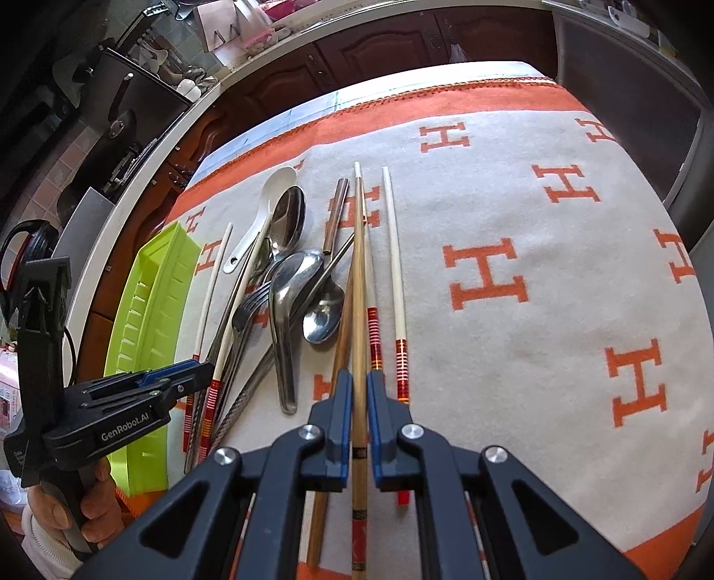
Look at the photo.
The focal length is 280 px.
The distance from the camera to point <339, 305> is 17.1 centimetres.
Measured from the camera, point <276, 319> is 16.5 centimetres away.
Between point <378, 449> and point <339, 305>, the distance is 10.7 centimetres.
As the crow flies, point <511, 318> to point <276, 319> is 13.9 centimetres.
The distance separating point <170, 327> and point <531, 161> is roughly 36.5 centimetres.
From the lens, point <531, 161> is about 16.4 centimetres away.
